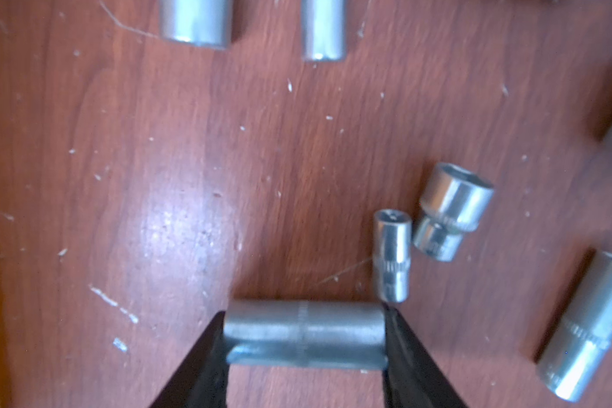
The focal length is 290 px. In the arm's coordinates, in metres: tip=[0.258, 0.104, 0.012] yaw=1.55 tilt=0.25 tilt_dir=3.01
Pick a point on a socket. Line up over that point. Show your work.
Socket: at (302, 334)
Going straight down, the gripper lands at: (314, 329)
Offset right in the picture ≈ -0.003 m
Offset up in the picture ≈ 0.008 m
Picture right, in the arm's axes = (cos(yaw), sin(yaw)) = (cos(1.55), sin(1.55)) = (0.021, 1.000)
Picture up, in the arm's axes = (-sin(yaw), cos(yaw)) = (-1.000, 0.021)
Move = offset right × picture right + offset up × picture up = -0.003 × (0.021, 1.000) + 0.008 × (-1.000, 0.021) = (-0.008, -0.003) m
New position = tip + move = (0.258, 0.104) + (-0.008, -0.003) = (0.250, 0.101) m
Distance to move = √((-0.008)² + (-0.003)²) = 0.009 m
Lined up before moving (within 0.02 m)? 0.009 < 0.02, so yes
